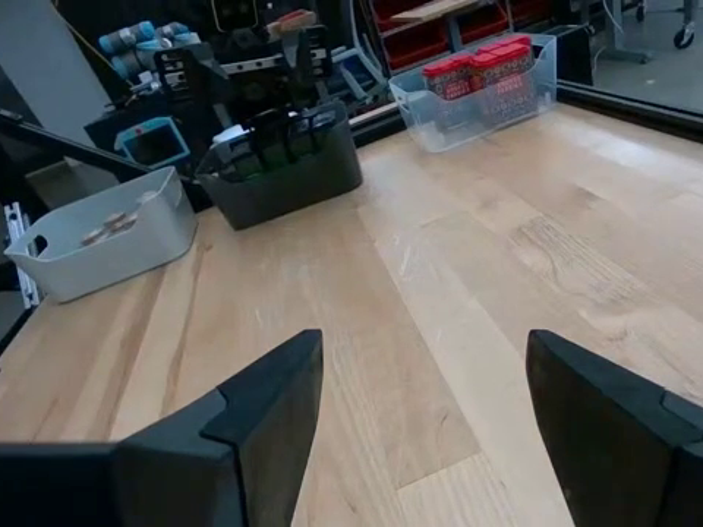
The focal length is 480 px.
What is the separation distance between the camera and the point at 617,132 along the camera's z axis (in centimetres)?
47.3

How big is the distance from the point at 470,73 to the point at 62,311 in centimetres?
57.9

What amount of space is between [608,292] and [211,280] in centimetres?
38.0

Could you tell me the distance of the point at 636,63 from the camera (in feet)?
10.394

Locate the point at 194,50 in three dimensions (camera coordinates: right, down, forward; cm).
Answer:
(-15.3, -20.8, 46.9)

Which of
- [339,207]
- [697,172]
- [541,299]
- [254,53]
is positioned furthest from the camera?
[339,207]

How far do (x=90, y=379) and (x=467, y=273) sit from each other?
0.339 metres

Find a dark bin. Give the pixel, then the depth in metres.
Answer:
(299, 185), 0.572 metres

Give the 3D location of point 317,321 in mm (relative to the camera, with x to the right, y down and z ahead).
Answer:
(-27, 46, 379)

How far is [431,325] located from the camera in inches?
12.83

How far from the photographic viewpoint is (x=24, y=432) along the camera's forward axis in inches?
15.39

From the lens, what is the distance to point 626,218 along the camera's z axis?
348 mm

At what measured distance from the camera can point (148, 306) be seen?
0.507 m

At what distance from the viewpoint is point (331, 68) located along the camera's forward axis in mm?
530

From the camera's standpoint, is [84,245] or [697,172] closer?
[697,172]

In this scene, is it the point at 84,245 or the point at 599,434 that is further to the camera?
the point at 84,245

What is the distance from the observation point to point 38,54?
4.697m

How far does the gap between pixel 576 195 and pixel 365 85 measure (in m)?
3.029
